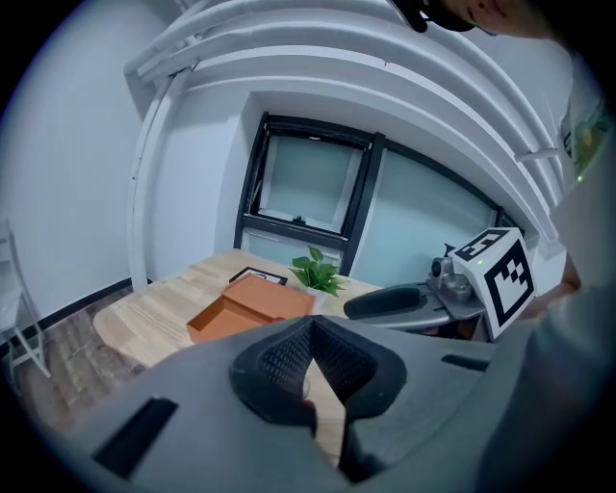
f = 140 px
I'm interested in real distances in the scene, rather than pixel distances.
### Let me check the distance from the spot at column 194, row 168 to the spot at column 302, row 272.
107.5 centimeters

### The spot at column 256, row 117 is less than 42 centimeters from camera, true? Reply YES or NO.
NO

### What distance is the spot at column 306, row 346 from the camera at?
8.9 centimeters

